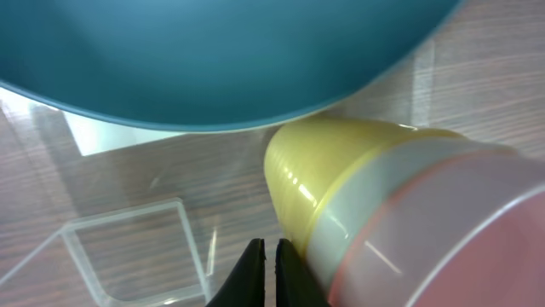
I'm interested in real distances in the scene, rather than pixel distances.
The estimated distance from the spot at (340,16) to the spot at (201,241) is 16 cm.
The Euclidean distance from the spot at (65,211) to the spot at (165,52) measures 12 cm.
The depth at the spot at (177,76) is 10 cm.
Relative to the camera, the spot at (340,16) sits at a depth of 11 cm.
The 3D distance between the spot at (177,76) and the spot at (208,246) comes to 13 cm.
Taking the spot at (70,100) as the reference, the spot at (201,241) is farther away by 11 cm.
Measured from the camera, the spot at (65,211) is 16 cm away.
